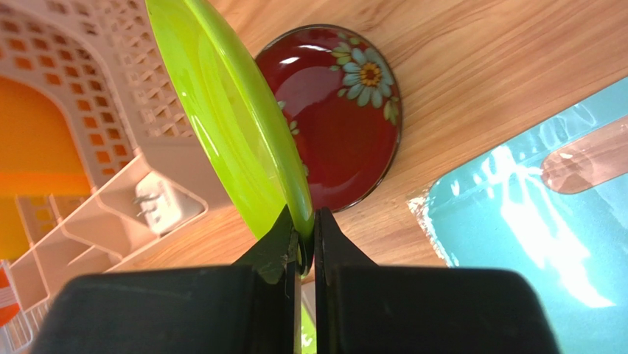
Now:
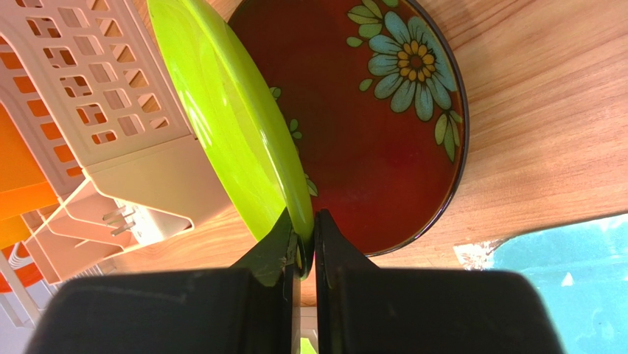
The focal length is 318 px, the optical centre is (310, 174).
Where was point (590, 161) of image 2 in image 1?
[468, 123]
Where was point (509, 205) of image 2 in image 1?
[433, 158]
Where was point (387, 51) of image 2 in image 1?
[353, 71]
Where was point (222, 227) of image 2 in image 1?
[221, 228]
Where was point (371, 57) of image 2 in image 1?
[344, 76]
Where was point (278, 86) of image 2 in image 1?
[284, 100]
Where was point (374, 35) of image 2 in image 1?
[346, 63]
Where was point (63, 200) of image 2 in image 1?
[96, 190]
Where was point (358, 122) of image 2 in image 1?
[337, 116]
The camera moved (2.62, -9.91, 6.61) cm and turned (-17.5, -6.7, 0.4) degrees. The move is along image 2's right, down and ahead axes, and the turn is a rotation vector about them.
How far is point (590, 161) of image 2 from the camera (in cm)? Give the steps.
Same point in image 1: (468, 123)
Lens distortion: small
Without the rotation = (468, 123) rotated by (17.5, 6.7, -0.4) degrees = (538, 5)
Shift in y = 5 − 161 = -156 px
Pixels from centre = 5 − 174 = -169 px
Depth = (focal length × move down − pixels from centre × move ahead) ÷ shift = (318 × (-9.91) − (-169) × 6.61) ÷ (-156) = (-3151.38 − (-1117.09)) ÷ (-156) = -2034.29 ÷ (-156) = 13.0 cm
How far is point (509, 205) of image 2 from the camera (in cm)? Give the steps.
Same point in image 1: (433, 158)
Lens distortion: small
Without the rotation = (433, 158) rotated by (17.5, 6.7, -0.4) degrees = (488, 51)
Shift in y = 51 − 205 = -154 px
Pixels from centre = 51 − 174 = -123 px
Depth = (focal length × move down − pixels from centre × move ahead) ÷ shift = (318 × (-9.91) − (-123) × 6.61) ÷ (-154) = (-3151.38 − (-813.03)) ÷ (-154) = -2338.35 ÷ (-154) = 15.2 cm
